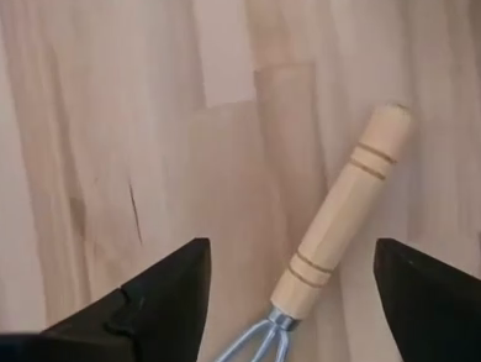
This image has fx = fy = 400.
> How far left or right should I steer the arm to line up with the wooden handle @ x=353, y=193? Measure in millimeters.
right: 26 millimeters
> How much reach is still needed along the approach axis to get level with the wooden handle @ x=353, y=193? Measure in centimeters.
about 4.9 centimeters
